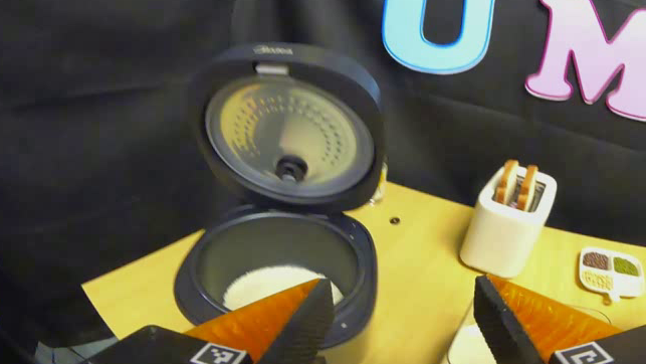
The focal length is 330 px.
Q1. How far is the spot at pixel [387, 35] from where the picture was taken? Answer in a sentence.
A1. The distance between the lens and the spot at pixel [387, 35] is 74.2 cm.

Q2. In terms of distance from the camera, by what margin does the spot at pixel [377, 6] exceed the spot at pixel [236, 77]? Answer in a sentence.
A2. The extra depth of the spot at pixel [377, 6] over the spot at pixel [236, 77] is 43.2 cm.

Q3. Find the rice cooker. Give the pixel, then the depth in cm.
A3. [274, 260], 47.1 cm

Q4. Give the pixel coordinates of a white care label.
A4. This image doesn't seem to have a white care label in it.

